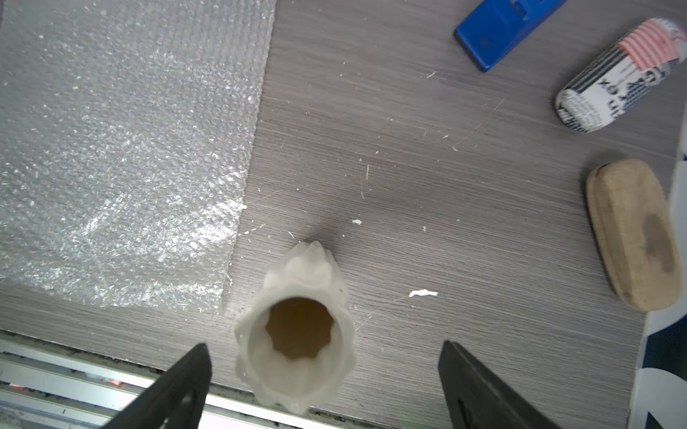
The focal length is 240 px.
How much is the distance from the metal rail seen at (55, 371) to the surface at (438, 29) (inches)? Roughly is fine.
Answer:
23 inches
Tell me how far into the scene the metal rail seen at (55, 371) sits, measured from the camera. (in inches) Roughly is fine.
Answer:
11 inches
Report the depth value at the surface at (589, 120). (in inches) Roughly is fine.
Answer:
10 inches
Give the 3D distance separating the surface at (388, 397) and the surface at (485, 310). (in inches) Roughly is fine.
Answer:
6 inches
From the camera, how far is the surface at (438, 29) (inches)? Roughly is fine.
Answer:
11 inches
